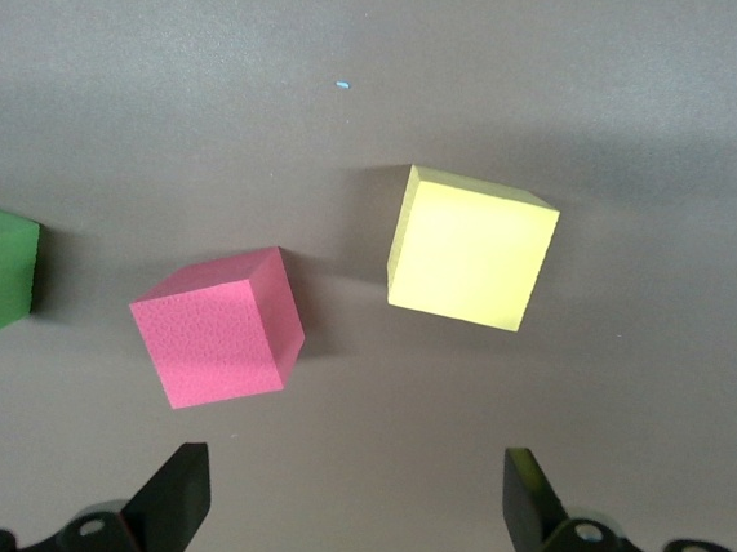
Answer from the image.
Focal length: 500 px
Question: the surface at (98, 495) vs the surface at (324, 317), which is further away
Answer: surface at (98, 495)

Question: Compute the depth of the surface at (634, 428) in camera coordinates. [cm] Roughly is fine.
Answer: 32

Question: The surface at (504, 22) — depth? [cm] Roughly is fine.
Answer: 25

Question: Which object has the greater depth, the surface at (671, 529) or the surface at (393, 39)?
Answer: surface at (671, 529)

Question: please estimate depth for the surface at (146, 258)
[cm] Roughly is fine.
Answer: 29

Question: Estimate the distance that separates the surface at (393, 39) and the surface at (634, 428). [cm] Roughly is fine.
Answer: 28

